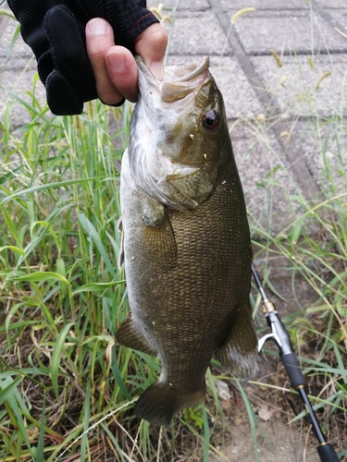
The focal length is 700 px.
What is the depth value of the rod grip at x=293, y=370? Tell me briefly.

Roughly 99.0 cm from the viewpoint.

